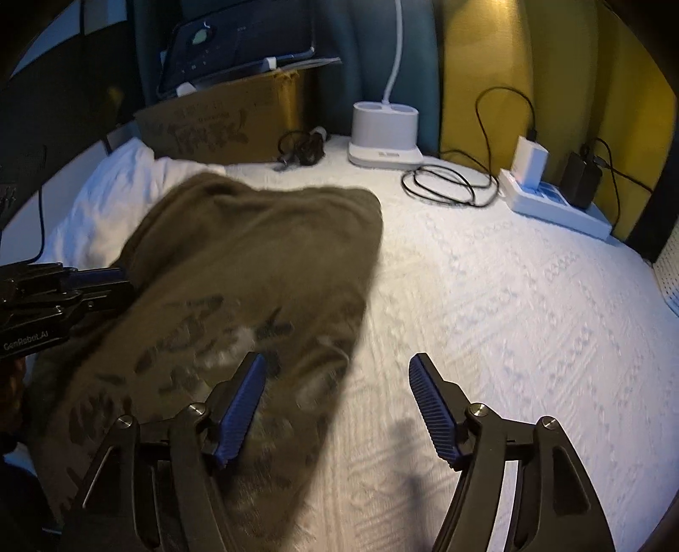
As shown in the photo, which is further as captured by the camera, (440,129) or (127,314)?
(440,129)

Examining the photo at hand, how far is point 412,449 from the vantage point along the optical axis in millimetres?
118

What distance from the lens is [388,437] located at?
0.12 metres

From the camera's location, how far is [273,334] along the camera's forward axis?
0.444 ft

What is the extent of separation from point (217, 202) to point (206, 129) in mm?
180

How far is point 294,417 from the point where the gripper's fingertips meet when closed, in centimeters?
3.6

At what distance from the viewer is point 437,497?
9.9 centimetres

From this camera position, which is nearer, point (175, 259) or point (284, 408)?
point (284, 408)

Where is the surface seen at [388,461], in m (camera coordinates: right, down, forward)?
(0.026, 0.090, 0.115)

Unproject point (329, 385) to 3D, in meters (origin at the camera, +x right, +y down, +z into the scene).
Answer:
(-0.004, 0.047, 0.124)

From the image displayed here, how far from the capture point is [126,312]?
0.15m

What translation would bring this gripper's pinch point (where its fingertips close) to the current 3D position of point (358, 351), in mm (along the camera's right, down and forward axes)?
(11, 1, 28)

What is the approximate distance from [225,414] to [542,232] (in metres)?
0.33

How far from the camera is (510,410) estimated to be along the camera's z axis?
123mm

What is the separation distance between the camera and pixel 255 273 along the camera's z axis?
6.43 inches

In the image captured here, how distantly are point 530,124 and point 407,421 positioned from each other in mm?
347

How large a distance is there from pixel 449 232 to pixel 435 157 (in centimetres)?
19.5

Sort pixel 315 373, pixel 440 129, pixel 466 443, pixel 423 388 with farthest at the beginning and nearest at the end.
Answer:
pixel 440 129
pixel 315 373
pixel 423 388
pixel 466 443

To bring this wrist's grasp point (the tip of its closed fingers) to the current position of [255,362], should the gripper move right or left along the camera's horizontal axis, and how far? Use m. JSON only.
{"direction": "left", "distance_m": 0.035}

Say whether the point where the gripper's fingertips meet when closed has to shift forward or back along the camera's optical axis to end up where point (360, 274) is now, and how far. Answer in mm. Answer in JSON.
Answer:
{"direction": "forward", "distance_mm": 34}

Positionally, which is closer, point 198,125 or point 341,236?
point 341,236

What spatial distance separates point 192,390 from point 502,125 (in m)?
0.40

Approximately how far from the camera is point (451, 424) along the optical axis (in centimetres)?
7.0

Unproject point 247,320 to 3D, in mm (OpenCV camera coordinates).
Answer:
(-51, 16, 139)

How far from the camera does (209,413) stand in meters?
0.07

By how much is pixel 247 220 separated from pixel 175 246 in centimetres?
6.7

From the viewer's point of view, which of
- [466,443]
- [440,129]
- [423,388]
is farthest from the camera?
[440,129]
